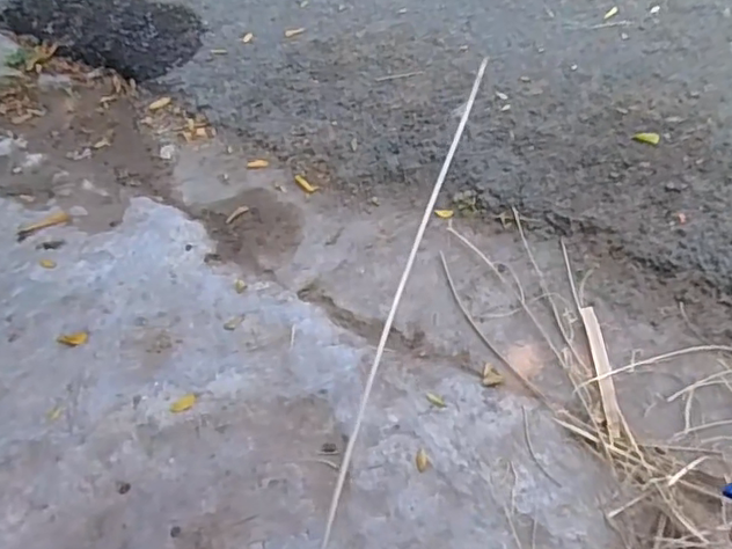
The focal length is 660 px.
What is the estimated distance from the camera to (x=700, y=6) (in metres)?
1.942

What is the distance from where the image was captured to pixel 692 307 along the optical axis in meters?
1.233

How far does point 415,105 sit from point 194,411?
0.937m

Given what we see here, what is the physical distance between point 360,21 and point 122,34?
0.770 meters

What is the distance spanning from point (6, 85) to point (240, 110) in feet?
2.814

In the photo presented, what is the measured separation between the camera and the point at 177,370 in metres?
1.257

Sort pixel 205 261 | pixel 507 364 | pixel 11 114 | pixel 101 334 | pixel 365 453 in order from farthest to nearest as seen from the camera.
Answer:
pixel 11 114 > pixel 205 261 > pixel 101 334 > pixel 507 364 > pixel 365 453

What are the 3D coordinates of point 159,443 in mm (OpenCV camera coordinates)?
(-359, 293, 1148)

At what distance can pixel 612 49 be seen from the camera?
178.3 cm

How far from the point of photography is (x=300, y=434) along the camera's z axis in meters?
1.145

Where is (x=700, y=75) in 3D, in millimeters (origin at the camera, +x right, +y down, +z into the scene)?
(846, -503, 1672)

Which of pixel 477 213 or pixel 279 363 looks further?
pixel 477 213

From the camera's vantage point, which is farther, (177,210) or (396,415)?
(177,210)

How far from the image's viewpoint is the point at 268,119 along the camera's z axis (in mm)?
1753

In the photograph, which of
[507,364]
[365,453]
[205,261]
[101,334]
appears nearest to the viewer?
[365,453]

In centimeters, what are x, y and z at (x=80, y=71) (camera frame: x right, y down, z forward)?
(-89.5, -63.7, 207.1)

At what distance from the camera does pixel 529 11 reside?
6.459 ft

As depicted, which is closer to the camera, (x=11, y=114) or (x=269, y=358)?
(x=269, y=358)

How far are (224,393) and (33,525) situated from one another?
361 millimetres

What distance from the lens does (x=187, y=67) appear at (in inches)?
77.13

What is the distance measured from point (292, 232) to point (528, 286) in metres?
0.552

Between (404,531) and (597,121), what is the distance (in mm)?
1050

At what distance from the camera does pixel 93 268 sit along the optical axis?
1471 mm
